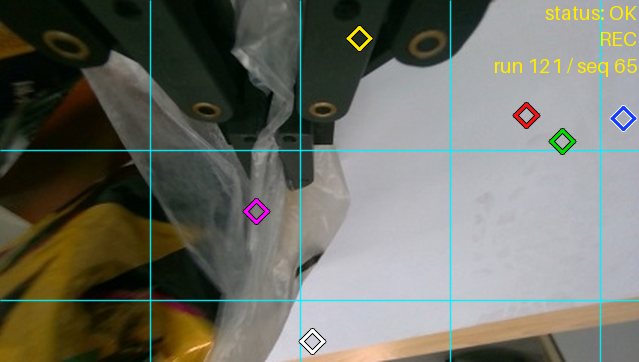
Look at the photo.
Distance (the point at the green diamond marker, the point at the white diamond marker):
0.340 metres
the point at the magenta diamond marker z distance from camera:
0.098 metres
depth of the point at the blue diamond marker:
0.201 metres
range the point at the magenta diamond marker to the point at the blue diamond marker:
0.235 metres
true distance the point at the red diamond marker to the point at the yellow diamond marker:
0.195 metres
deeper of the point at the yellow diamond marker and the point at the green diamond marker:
the point at the green diamond marker
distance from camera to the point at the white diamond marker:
0.404 metres
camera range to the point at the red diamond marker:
0.204 metres
